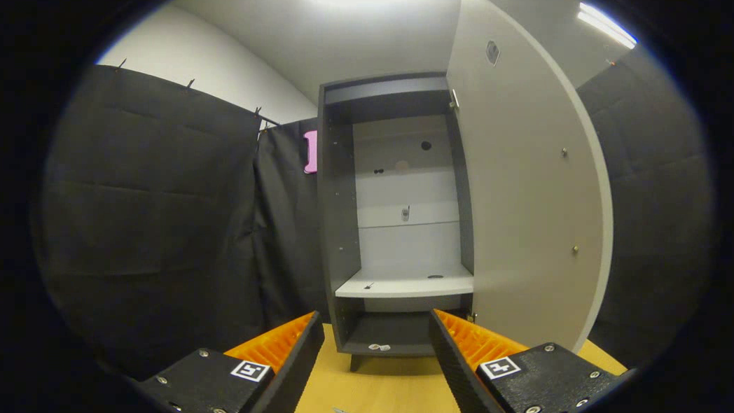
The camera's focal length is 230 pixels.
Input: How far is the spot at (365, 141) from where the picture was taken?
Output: about 43.4cm
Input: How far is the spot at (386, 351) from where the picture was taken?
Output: about 24.7cm
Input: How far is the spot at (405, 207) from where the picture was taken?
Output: about 40.0cm
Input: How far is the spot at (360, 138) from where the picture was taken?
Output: about 43.7cm
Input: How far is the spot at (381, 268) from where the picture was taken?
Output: about 39.4cm
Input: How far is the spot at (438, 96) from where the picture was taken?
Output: about 30.3cm
